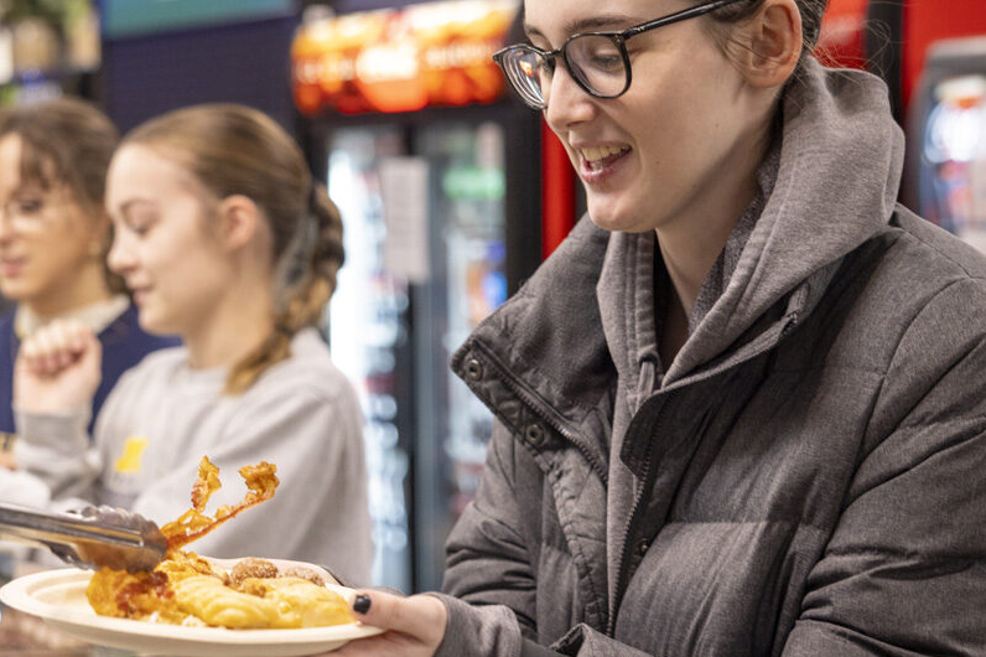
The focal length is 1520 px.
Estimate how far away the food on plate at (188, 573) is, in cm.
133.2
